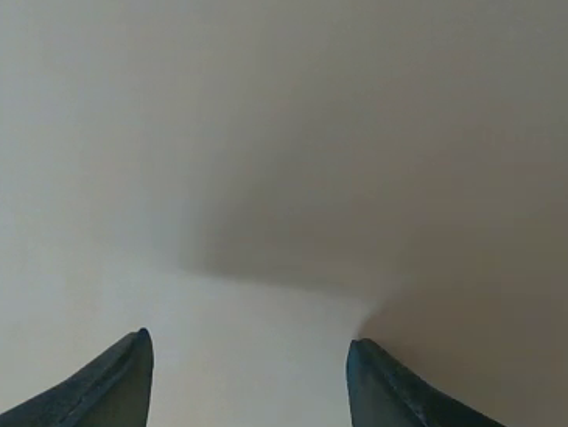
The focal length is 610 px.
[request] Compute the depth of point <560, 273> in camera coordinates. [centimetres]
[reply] Approximately 15.1 cm
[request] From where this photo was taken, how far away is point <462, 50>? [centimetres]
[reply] Approximately 14.6 cm
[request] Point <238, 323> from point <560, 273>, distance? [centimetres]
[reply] Approximately 8.8 cm
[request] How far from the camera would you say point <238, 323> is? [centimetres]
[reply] Approximately 18.1 cm
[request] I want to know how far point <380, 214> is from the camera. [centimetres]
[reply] Approximately 16.1 cm
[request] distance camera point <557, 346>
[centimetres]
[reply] Approximately 15.5 cm
